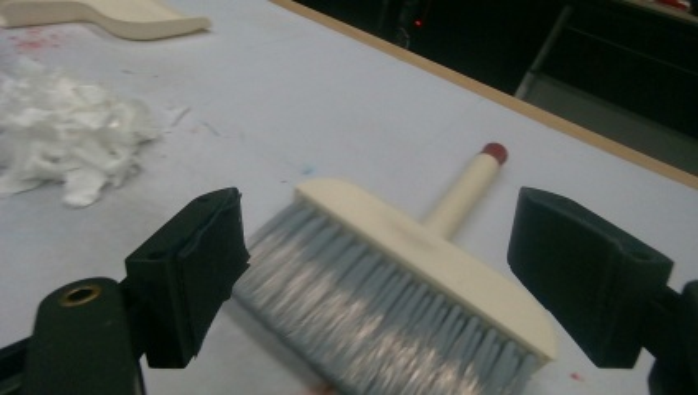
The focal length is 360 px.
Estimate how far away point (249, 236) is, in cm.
20.8
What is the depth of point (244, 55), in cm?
39.0
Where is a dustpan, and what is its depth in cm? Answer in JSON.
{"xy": [160, 22], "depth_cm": 36.8}
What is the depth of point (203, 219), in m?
0.077
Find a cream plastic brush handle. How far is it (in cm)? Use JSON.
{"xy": [445, 219], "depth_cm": 25.1}
